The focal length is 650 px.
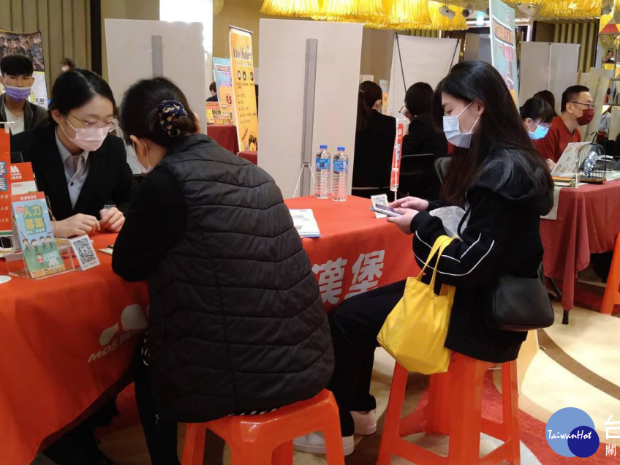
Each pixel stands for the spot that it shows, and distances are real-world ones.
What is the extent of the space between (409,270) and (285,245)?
134 cm

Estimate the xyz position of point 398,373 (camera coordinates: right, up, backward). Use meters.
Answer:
(0.30, -0.49, -2.23)

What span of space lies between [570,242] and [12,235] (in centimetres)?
294

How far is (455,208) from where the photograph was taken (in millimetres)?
2071

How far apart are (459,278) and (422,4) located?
7833 mm

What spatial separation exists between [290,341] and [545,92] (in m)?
4.66

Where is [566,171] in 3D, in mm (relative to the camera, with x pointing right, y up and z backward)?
(1540, 367, -3835)

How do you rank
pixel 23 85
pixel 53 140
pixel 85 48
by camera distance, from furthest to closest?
pixel 85 48
pixel 23 85
pixel 53 140

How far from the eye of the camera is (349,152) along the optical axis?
379 centimetres

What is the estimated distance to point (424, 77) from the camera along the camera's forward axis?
6.89 metres

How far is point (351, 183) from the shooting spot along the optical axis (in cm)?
388

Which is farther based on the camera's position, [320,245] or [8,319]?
[320,245]

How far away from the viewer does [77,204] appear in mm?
2359

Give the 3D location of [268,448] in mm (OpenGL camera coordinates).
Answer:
(-101, -529, -1588)

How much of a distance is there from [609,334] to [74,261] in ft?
10.1

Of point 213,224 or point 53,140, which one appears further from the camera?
point 53,140

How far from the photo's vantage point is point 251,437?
1.56 m

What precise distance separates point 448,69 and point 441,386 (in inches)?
201

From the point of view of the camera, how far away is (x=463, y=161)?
2.14 meters

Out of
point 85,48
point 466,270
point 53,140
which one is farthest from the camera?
point 85,48

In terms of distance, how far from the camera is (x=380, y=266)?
2670mm

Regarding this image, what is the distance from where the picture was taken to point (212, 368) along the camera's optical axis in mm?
1549

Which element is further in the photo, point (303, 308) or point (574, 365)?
point (574, 365)
